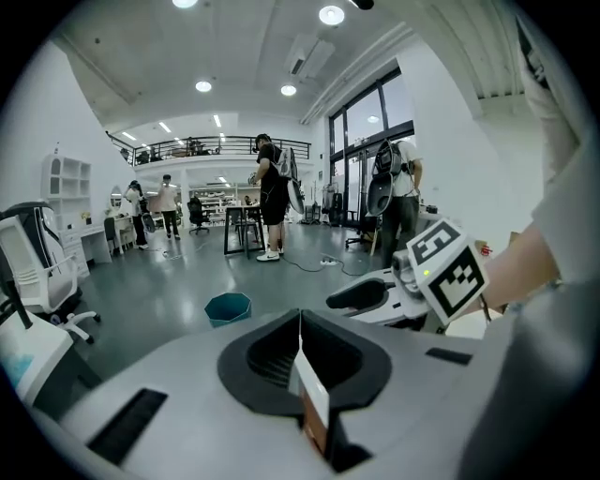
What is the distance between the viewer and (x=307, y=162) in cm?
590.3

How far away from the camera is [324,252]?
2418 millimetres

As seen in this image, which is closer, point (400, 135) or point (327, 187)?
point (400, 135)

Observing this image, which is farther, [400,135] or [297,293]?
[400,135]

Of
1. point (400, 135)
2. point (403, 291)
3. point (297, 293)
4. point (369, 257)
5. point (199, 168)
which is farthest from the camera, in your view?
point (199, 168)

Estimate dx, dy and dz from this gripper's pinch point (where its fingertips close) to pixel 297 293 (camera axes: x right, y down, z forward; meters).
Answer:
(-0.030, 0.443, 1.142)

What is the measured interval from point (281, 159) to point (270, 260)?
1365mm

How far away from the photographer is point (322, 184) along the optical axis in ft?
18.338

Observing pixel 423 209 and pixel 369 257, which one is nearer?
pixel 423 209

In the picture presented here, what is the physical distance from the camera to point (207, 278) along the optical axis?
56.09 inches

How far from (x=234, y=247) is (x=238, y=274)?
4.016ft

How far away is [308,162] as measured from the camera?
5.914 m

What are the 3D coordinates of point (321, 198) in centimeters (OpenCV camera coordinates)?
(88.6, -176.2, 580.0)

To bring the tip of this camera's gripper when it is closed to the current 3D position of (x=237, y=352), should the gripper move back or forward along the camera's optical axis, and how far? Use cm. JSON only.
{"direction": "back", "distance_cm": 6.1}

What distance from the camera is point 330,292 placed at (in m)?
1.272

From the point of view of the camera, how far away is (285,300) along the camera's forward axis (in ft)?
3.800

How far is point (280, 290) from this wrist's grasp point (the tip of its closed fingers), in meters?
1.287

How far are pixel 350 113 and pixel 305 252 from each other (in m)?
5.301

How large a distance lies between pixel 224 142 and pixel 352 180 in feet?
17.930

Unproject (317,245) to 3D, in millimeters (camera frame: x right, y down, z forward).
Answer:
(355, 107, 2888)

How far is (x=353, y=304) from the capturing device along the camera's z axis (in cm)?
22.5

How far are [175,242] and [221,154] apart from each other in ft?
13.659

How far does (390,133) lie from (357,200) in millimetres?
2221

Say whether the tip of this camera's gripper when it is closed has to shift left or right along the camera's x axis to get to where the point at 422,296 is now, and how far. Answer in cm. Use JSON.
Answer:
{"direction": "right", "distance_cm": 12.8}

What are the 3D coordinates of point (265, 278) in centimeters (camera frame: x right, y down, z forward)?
(-37.6, 42.8, 149.9)

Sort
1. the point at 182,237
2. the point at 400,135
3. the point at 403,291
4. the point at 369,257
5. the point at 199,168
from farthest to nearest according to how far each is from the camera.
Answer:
the point at 199,168 → the point at 182,237 → the point at 400,135 → the point at 369,257 → the point at 403,291

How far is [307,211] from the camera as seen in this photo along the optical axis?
6.187 m
